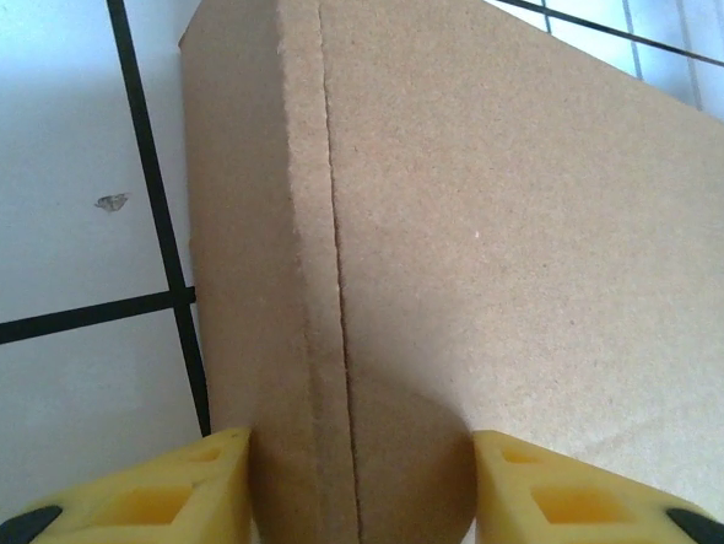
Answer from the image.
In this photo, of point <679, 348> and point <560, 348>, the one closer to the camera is point <560, 348>.
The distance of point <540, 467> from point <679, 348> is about 10.4 centimetres.
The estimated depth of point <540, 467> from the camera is 7.6 centimetres.
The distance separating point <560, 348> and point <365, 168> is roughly 6.4 centimetres.
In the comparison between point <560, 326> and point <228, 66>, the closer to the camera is point <228, 66>.
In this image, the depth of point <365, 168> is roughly 8.4 centimetres.
